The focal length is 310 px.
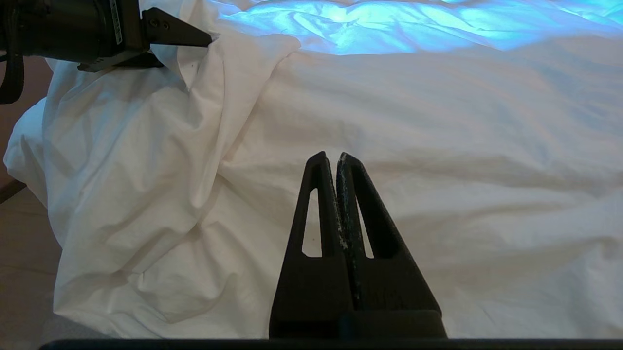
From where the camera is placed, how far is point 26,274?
91.0cm

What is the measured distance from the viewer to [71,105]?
0.320 meters

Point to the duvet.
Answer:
(437, 122)

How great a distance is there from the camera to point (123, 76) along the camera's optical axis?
0.332 meters

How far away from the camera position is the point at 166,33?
0.910ft

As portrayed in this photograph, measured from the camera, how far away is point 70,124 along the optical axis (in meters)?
0.319

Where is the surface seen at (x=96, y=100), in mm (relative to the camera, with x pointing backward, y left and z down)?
(-330, 230, -80)

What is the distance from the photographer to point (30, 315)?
81.8cm

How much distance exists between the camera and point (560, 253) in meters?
0.275

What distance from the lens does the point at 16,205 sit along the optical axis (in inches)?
43.24
